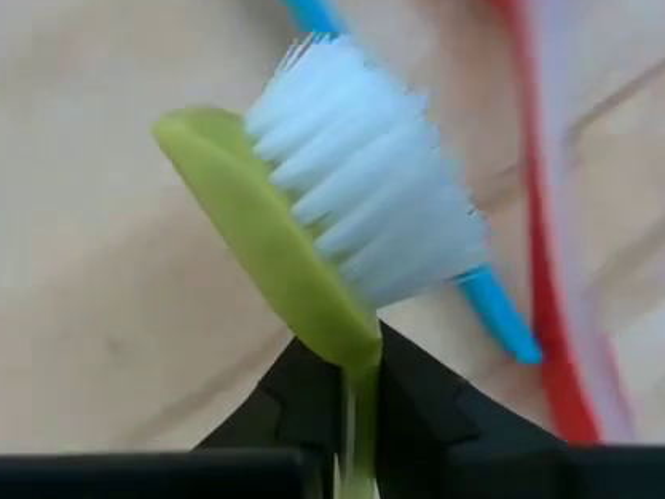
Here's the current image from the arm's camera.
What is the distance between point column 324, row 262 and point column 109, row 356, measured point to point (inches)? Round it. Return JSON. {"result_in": 4}
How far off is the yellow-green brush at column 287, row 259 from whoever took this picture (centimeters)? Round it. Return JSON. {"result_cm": 8}
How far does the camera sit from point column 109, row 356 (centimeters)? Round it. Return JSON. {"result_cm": 15}
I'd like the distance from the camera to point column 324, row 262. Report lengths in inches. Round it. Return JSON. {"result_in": 3}
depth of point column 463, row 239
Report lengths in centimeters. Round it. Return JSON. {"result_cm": 9}
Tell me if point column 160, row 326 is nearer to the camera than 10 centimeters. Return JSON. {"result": false}
